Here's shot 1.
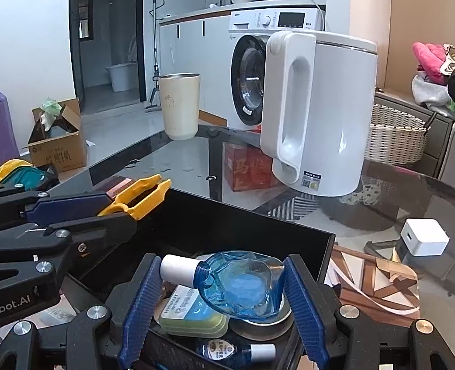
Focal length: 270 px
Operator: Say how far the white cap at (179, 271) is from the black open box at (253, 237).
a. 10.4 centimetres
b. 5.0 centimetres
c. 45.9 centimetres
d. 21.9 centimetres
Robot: a
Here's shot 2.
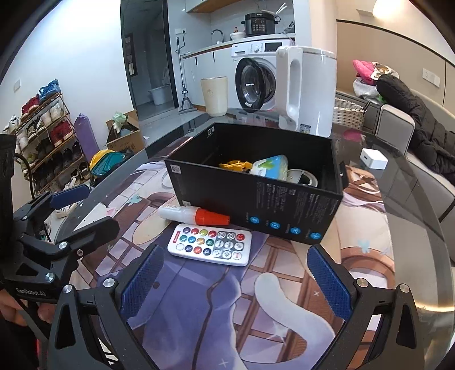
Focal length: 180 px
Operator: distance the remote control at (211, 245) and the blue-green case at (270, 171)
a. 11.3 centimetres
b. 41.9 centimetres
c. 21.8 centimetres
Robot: a
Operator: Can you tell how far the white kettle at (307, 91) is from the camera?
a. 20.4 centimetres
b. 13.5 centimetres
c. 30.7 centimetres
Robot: c
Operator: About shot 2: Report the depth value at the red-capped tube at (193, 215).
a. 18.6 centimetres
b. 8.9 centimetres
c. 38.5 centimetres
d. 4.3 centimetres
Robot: a
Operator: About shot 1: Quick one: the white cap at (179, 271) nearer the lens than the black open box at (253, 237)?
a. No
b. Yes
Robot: b
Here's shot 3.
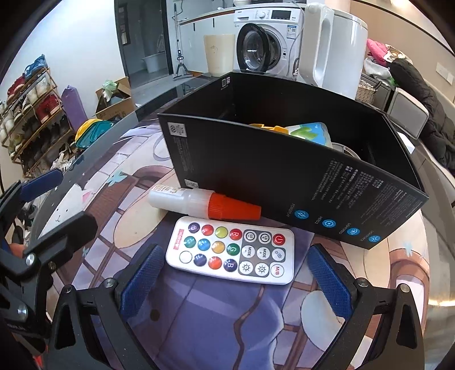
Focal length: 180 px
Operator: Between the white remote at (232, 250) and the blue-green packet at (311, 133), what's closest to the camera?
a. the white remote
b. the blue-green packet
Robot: a
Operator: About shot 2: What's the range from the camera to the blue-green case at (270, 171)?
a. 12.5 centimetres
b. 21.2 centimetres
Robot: b
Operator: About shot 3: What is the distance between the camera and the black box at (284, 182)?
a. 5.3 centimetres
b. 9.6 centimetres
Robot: b
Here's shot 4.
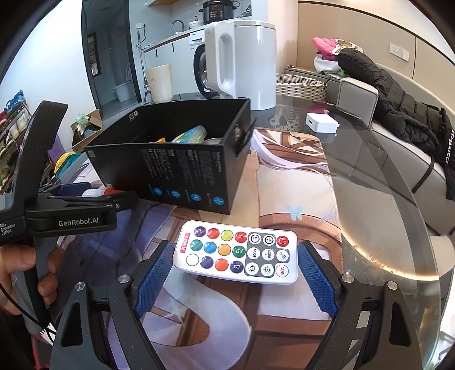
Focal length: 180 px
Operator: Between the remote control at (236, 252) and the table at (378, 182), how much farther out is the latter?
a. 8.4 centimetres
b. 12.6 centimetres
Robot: a
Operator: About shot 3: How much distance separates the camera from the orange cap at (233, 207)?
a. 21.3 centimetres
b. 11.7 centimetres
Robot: b
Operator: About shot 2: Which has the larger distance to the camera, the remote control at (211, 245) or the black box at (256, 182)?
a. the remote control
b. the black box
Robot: a
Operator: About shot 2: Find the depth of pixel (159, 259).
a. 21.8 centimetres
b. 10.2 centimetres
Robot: b
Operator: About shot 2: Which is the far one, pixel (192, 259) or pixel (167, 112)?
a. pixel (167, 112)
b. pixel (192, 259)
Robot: a
